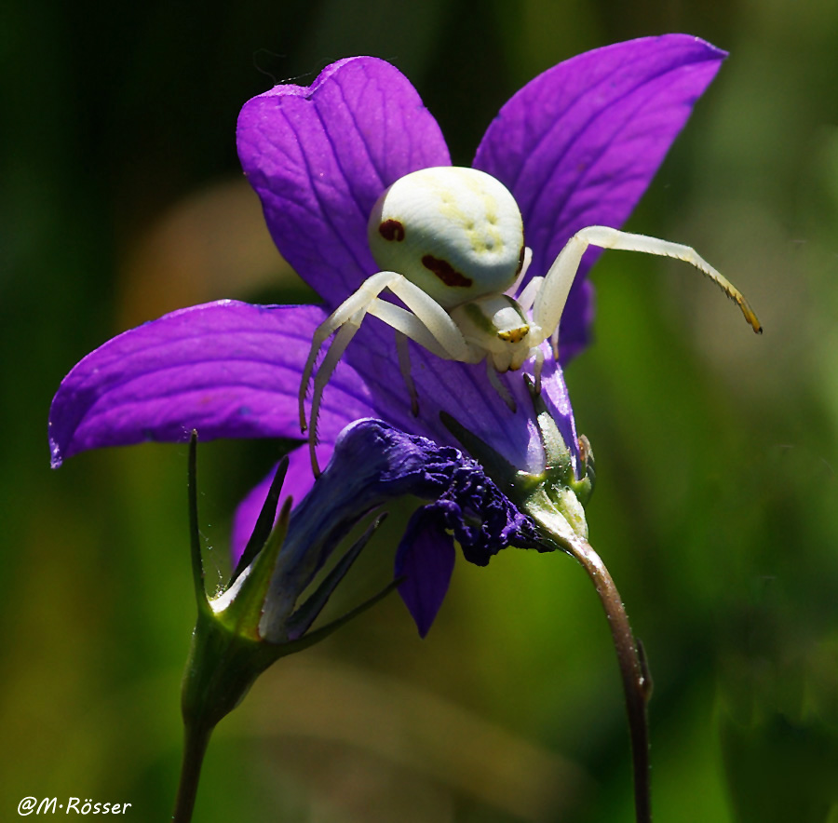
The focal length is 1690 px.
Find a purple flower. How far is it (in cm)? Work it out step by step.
Pixel: (324, 239)
Endpoints: (54, 463), (706, 44)
Size in pixels = sqrt((706 - 54)^2 + (463 - 44)^2) = 775 px
Actual size ≈ 3.0 cm
Depth = focal length * actual size / size in pixels = 1690 * 3.0 / 775 = 6.5 cm
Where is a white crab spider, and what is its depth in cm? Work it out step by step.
Pixel: (466, 281)
Endpoints: (317, 330), (690, 248)
Size in pixels = sqrt((690 - 317)^2 + (330 - 248)^2) = 382 px
Actual size ≈ 1.5 cm
Depth = focal length * actual size / size in pixels = 1690 * 1.5 / 382 = 6.6 cm
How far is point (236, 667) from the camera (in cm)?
5.9
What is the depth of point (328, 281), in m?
0.067
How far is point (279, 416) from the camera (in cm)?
6.6
